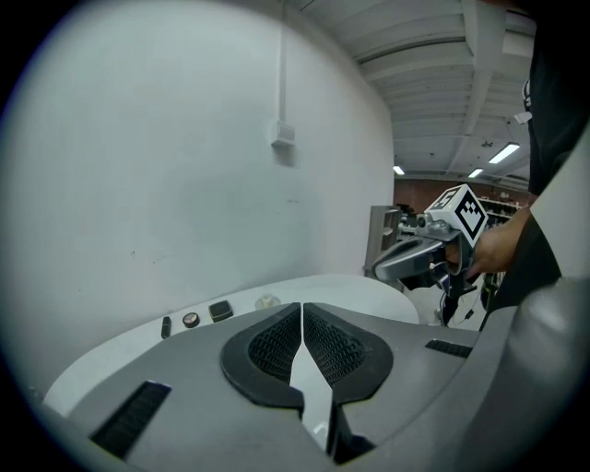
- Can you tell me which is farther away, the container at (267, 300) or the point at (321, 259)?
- the point at (321, 259)
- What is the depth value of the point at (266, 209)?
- around 52.3 cm
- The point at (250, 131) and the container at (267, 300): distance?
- around 54.8 cm
